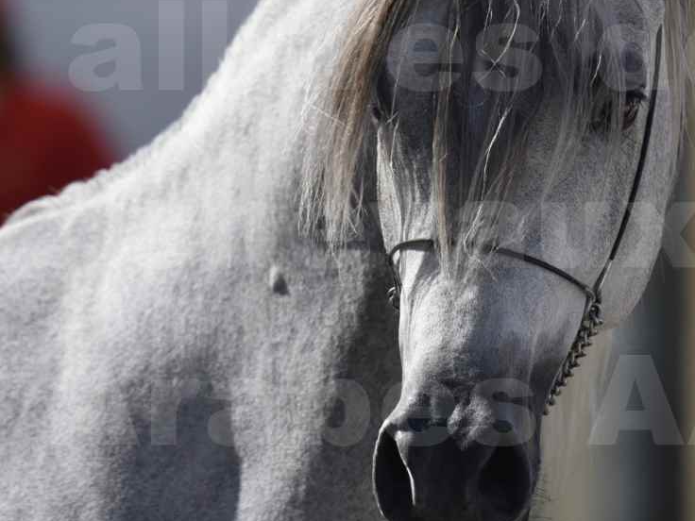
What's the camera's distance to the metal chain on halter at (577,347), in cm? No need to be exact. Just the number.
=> 146
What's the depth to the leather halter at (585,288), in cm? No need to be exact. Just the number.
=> 143
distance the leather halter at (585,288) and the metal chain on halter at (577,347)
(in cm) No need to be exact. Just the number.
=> 6
